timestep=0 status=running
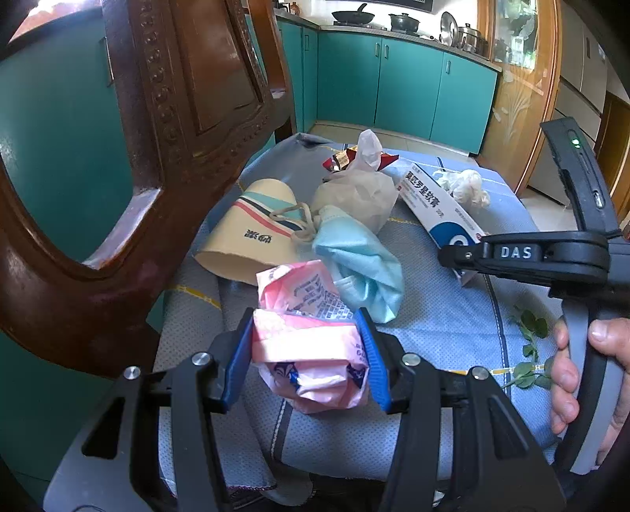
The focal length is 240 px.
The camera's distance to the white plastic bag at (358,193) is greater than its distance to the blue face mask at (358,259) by 47 mm.
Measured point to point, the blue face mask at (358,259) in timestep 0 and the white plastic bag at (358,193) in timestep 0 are 72 mm apart.
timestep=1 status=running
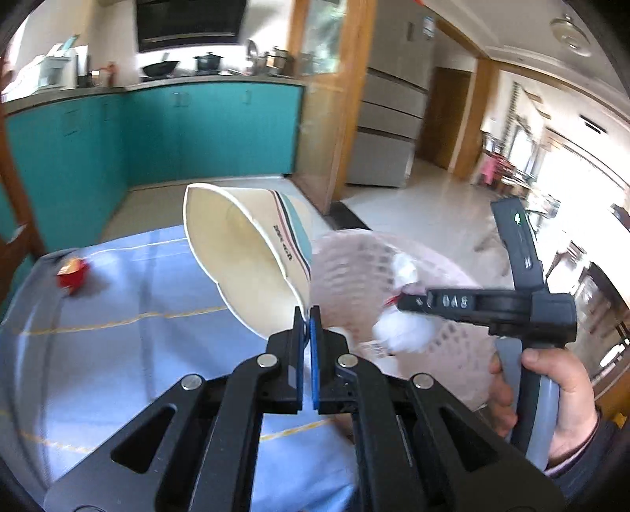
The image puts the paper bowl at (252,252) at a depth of 150 mm.
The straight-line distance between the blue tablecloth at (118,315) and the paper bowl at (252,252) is 231 mm.
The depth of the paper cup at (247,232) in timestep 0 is 174 mm.
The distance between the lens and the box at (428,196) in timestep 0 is 214 mm.
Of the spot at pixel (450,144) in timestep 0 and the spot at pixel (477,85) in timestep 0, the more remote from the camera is the spot at pixel (450,144) in timestep 0.
